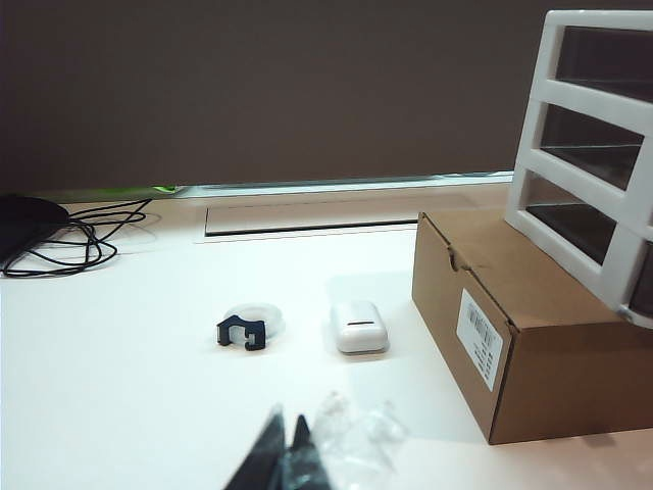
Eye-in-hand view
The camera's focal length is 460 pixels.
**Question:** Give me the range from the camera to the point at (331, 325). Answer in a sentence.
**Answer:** In this image, the depth of the point at (331, 325) is roughly 41.0cm.

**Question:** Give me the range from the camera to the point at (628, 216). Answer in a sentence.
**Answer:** In this image, the depth of the point at (628, 216) is roughly 25.9cm.

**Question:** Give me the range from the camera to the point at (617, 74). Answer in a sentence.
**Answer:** In this image, the depth of the point at (617, 74) is roughly 27.7cm.

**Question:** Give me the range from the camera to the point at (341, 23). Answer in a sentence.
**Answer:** In this image, the depth of the point at (341, 23) is roughly 59.5cm.

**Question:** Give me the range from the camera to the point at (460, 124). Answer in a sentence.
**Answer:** In this image, the depth of the point at (460, 124) is roughly 69.0cm.

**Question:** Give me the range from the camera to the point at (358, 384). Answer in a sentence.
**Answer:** In this image, the depth of the point at (358, 384) is roughly 34.7cm.

